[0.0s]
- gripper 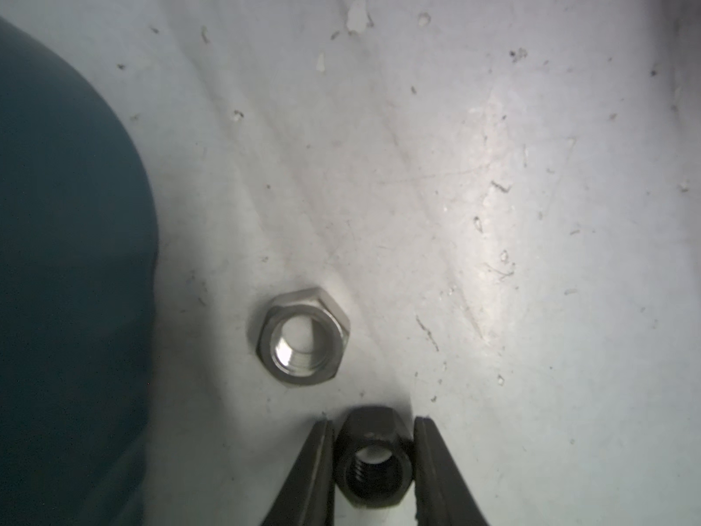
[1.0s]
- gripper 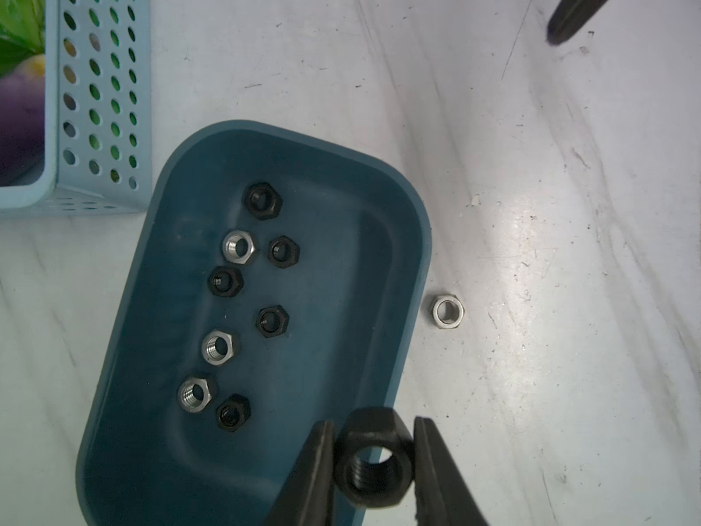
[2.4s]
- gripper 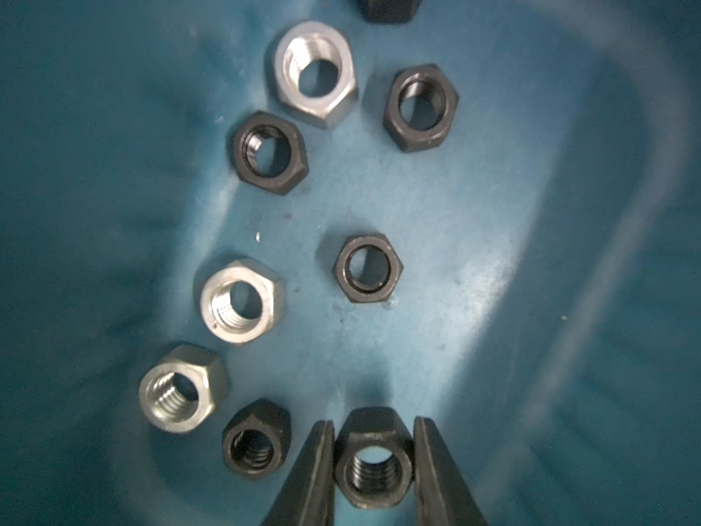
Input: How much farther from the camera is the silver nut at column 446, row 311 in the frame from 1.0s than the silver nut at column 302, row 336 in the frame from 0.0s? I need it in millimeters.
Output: 137
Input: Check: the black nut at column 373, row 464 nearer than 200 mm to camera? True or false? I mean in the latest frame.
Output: true
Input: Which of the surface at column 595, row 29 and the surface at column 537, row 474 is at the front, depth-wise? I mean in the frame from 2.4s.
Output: surface at column 595, row 29
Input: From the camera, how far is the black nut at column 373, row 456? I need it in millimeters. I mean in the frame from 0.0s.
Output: 95
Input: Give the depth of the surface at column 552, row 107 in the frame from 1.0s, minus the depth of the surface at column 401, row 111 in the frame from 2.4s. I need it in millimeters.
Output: 131
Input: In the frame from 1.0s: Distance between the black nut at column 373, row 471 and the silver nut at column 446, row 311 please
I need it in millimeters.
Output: 154
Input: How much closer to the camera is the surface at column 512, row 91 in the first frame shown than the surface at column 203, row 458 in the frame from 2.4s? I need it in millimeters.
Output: 30
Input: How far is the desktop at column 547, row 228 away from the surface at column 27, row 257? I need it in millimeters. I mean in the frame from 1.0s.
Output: 404
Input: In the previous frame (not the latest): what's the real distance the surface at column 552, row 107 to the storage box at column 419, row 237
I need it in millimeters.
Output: 167
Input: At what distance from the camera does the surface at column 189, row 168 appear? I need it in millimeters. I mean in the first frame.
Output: 81
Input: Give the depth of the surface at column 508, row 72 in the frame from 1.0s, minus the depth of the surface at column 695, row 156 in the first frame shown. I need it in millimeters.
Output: 141
